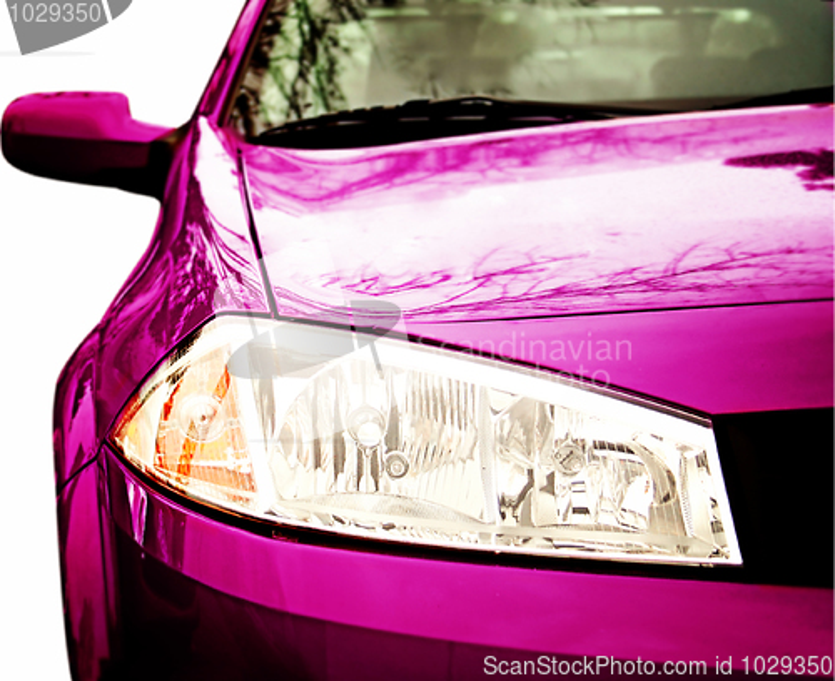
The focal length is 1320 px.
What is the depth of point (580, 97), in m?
1.82
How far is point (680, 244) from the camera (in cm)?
128.8
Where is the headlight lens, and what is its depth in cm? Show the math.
Position in the image: (428, 448)
Edge pixels: (132, 403), (723, 498)
Size in pixels = √((723 - 132)² + (498 - 403)²) = 599 px
True size ≈ 54.8 cm
Distance = focal length × true size / size in pixels = 1320 × 54.8 / 599 = 120.8 cm
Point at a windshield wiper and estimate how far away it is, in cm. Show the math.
Position in the image: (431, 121)
Edge pixels: (258, 137), (645, 110)
Size in pixels = √((645 - 258)² + (137 - 110)²) = 388 px
True size ≈ 52.2 cm
Distance = focal length × true size / size in pixels = 1320 × 52.2 / 388 = 177.6 cm
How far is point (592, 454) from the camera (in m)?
1.19
